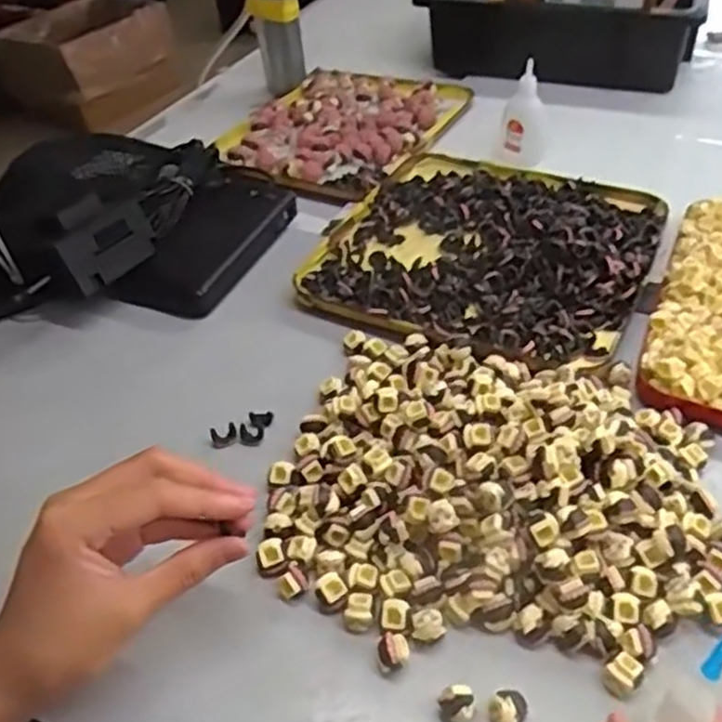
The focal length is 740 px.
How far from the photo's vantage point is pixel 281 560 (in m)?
0.395

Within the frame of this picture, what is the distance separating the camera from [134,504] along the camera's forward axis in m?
0.328

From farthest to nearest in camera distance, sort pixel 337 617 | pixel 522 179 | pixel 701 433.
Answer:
pixel 522 179 → pixel 701 433 → pixel 337 617

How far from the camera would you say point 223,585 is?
0.397m

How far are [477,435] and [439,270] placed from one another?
18.9 cm

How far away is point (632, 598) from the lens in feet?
1.191

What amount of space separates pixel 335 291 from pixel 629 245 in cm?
23.0

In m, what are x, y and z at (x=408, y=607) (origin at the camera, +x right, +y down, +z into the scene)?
(0.023, 0.120, 0.369)

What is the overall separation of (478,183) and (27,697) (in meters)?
0.497

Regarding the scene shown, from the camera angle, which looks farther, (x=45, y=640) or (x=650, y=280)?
(x=650, y=280)

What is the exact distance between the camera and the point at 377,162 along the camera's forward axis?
2.334 feet

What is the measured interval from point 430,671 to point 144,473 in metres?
0.162

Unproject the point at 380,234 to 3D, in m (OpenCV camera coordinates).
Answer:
(0.016, -0.106, 0.617)

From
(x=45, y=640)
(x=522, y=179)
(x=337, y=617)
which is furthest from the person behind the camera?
(x=522, y=179)

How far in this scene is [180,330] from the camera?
55.6 centimetres

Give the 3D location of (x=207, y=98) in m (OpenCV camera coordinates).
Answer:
(-0.188, -0.323, 0.906)

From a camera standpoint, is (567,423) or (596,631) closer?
(596,631)

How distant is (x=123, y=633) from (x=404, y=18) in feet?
3.340

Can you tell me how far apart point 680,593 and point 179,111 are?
74.5cm

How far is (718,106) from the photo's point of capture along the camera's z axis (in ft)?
2.545

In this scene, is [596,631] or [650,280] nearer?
[596,631]

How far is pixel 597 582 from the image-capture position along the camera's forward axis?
0.365 metres

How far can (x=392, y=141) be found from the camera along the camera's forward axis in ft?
2.382
